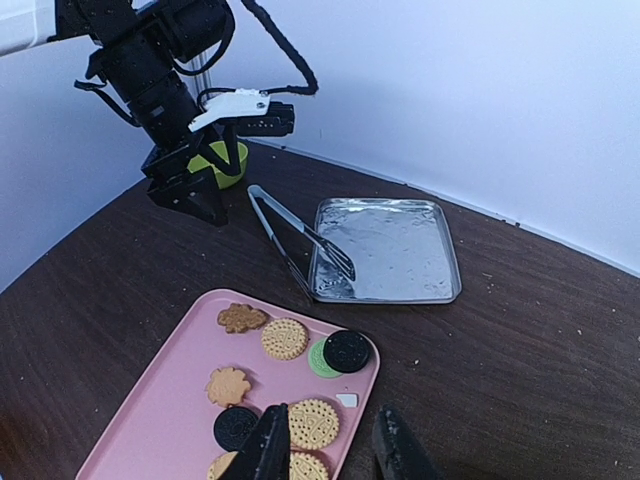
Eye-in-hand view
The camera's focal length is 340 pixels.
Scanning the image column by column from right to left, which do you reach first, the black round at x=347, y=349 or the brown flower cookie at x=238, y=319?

The black round.

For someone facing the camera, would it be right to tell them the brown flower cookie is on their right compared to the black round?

Yes.

